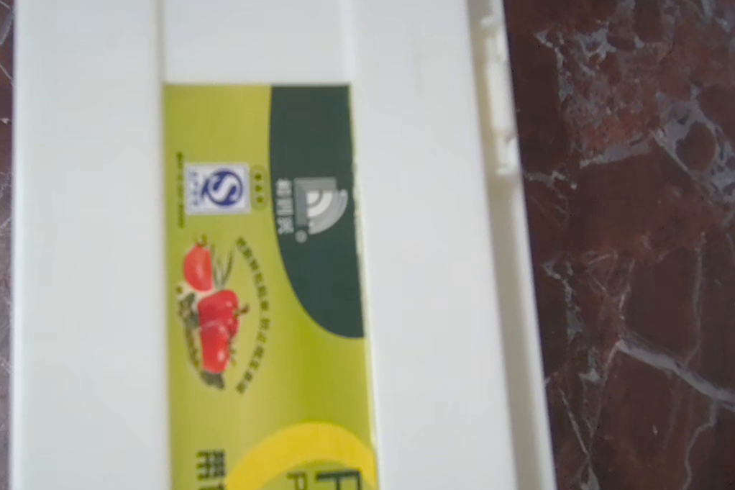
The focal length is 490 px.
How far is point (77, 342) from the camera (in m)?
0.074
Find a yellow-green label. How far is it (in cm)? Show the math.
Pixel: (271, 396)
Opposite edges: (169, 411), (371, 407)
Span in pixels = √((371 − 169)² + (411 − 407)²) = 202 px
Actual span ≈ 3.1 cm
Distance from the camera = focal length × actual span / span in pixels = 490 × 3.1 / 202 = 7.5 cm
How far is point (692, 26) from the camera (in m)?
0.204
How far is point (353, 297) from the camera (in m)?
0.079
